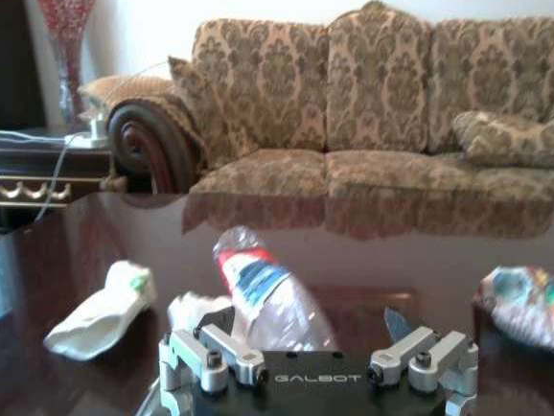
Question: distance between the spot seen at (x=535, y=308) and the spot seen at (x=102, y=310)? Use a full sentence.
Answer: The 3D distance between the spot seen at (x=535, y=308) and the spot seen at (x=102, y=310) comes to 416 millimeters.

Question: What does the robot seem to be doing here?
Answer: Clearing litter off a table

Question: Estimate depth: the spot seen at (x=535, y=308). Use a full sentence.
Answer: The distance between the lens and the spot seen at (x=535, y=308) is 284 millimeters.

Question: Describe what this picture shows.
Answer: A robot gripper marked GALBOT is over a shiny dark table holding a clear plastic bottle and crumpled items, with a patterned brown sofa behind it.

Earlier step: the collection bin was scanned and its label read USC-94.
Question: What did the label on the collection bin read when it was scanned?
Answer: USC-94

